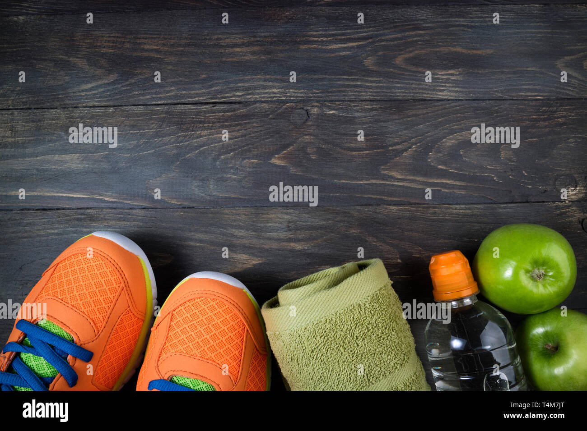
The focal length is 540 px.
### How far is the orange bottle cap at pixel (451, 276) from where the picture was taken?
15.0 inches

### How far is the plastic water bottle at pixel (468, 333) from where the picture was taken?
16.2 inches

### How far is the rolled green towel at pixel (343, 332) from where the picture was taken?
14.4 inches

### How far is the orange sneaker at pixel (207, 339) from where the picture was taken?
15.5 inches

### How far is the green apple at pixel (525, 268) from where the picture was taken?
14.9 inches

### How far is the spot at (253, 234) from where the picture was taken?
17.0 inches

